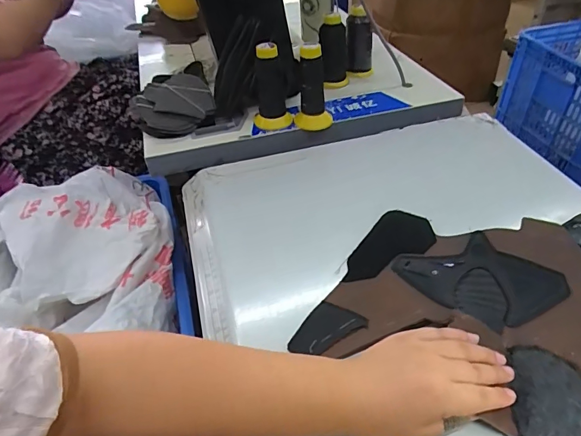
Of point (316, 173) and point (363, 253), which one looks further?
point (316, 173)

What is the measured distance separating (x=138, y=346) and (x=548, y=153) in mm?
1225

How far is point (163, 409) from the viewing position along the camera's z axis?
0.31 metres

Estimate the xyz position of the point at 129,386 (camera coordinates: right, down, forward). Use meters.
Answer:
(-0.116, 0.122, 0.312)

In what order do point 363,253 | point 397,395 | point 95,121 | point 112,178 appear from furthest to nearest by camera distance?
1. point 95,121
2. point 112,178
3. point 363,253
4. point 397,395

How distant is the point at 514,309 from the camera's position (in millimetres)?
390

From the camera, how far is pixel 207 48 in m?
0.90

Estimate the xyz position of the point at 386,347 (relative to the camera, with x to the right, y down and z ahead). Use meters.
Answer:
(0.080, 0.107, 0.339)

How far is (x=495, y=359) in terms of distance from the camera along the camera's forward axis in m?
0.34

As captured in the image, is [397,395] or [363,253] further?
[363,253]

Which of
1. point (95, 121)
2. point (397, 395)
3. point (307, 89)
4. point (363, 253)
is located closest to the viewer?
point (397, 395)

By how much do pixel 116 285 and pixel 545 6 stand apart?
6.779 feet

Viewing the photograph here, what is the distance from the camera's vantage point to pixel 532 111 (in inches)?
46.24

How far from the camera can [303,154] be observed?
2.048 feet

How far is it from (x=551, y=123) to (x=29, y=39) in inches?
52.75

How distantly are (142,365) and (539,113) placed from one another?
1.26 m

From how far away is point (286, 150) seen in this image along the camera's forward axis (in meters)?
0.63

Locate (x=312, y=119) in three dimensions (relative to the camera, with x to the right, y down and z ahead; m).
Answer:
(0.036, -0.155, 0.650)

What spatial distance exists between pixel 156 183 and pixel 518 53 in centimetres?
107.3

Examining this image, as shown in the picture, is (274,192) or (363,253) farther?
(274,192)

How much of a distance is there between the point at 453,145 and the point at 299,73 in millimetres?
266

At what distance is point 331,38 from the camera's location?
2.381 ft

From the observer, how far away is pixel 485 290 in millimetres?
406
